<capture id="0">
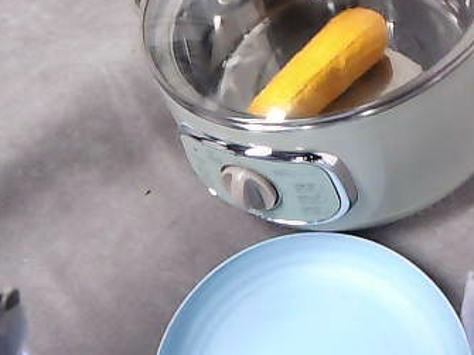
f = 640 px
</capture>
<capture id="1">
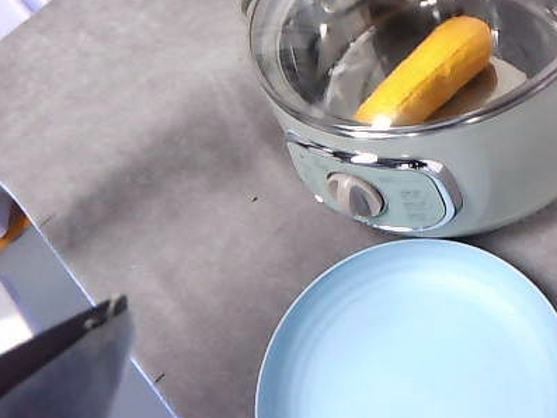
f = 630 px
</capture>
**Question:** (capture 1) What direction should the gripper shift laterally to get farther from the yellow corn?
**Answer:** left

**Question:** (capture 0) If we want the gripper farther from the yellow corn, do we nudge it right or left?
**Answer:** left

